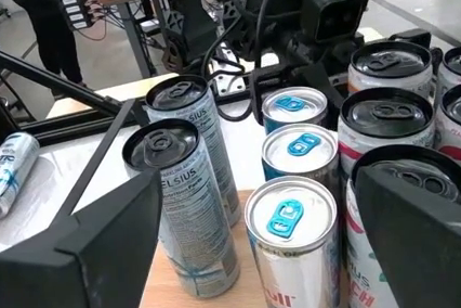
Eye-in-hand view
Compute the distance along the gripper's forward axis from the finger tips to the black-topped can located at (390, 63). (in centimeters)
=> 16.6
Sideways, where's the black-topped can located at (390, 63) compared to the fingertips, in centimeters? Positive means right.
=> 10.8
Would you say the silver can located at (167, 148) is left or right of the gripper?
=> left
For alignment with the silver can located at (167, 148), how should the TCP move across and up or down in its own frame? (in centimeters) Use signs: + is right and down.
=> -5.3, 3.7
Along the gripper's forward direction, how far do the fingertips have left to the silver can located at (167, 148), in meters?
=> 0.118
